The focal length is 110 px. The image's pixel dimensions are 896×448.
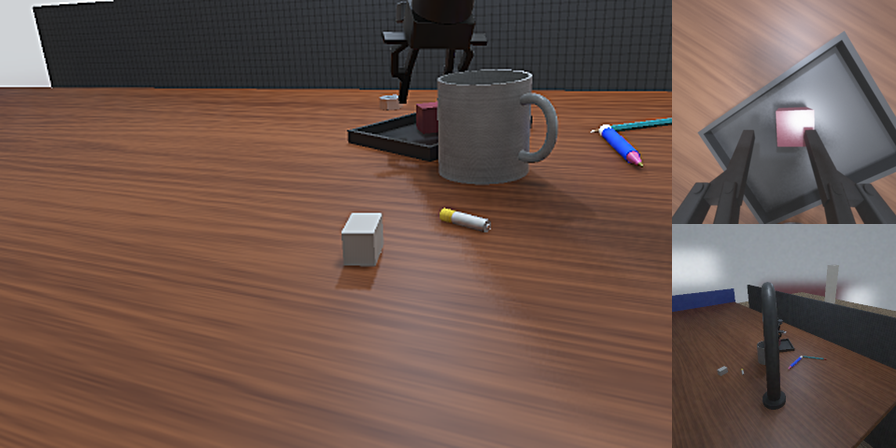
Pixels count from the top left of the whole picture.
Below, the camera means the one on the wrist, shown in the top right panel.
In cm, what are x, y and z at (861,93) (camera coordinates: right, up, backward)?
(8.0, 2.0, -12.7)

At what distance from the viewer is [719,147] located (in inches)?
5.26

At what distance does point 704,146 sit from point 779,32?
17.1 cm

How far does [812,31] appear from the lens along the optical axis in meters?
0.123

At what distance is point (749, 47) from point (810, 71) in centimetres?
7.6

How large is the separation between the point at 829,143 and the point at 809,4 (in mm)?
151

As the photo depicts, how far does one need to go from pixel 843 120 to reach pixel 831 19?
0.349 feet

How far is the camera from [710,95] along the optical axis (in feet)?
0.436

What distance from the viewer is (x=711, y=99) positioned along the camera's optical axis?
0.438 ft

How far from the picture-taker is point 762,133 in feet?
0.441

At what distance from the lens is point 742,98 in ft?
0.436

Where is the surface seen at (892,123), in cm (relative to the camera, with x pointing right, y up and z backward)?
(10.1, -1.1, -11.7)

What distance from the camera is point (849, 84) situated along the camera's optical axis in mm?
126

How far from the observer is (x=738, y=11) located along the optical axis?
12.1 cm

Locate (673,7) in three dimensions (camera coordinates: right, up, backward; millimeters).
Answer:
(-133, 125, -121)

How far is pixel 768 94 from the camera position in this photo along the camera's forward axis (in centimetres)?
12.9

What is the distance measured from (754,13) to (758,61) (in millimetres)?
51
